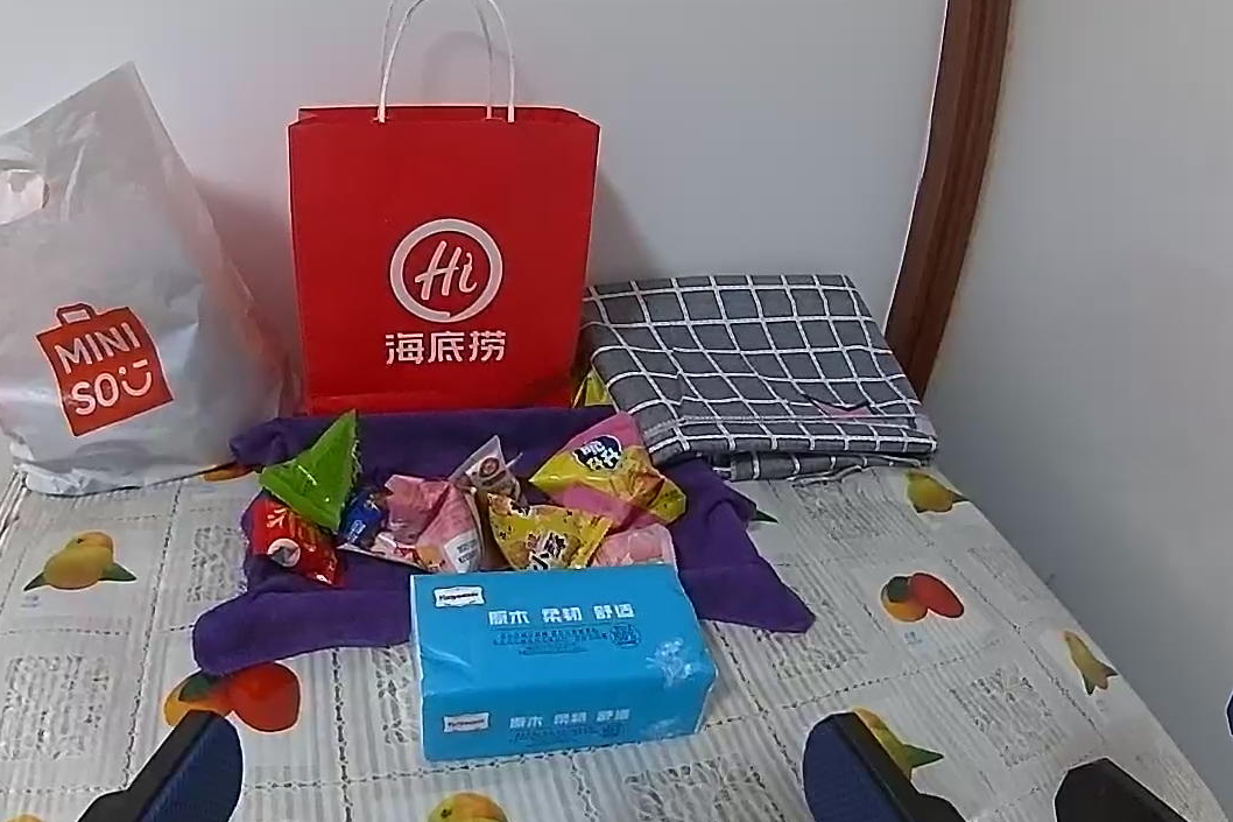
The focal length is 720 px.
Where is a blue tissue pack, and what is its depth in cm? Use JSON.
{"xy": [596, 653], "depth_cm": 36.1}
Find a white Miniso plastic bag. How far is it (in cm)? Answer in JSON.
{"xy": [111, 337], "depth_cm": 44.7}
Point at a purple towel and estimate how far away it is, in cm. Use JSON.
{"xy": [279, 616], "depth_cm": 40.0}
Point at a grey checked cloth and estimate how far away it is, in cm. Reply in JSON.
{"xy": [745, 374], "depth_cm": 63.8}
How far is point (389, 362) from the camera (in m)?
0.557
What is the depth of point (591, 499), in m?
0.502
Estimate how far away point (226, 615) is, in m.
0.395
